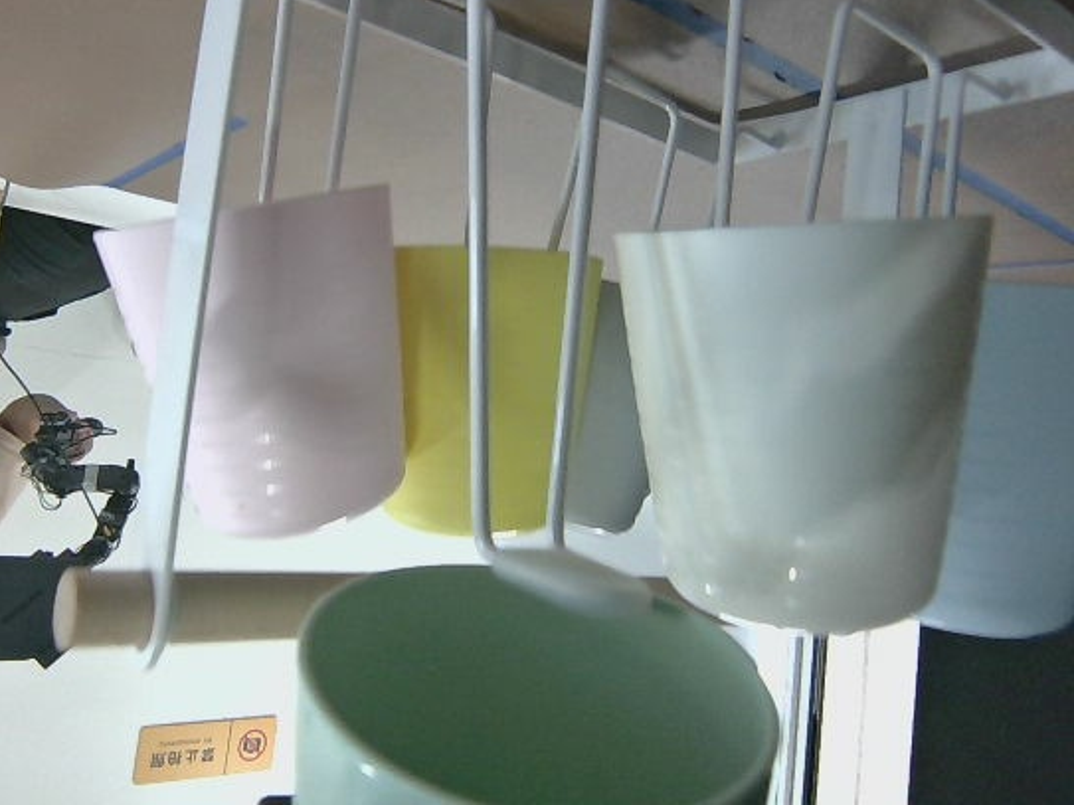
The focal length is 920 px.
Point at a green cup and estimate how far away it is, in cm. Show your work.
Position in the image: (451, 687)
Edges: (301, 685), (762, 685)
Span in the image = 762 - 301 = 461 px
True span ≈ 7.4 cm
Distance = focal length · true span / span in the image = 920 · 7.4 / 461 = 14.8 cm
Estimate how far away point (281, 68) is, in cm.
23.1
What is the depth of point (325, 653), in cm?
14.6
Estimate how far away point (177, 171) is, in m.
0.514
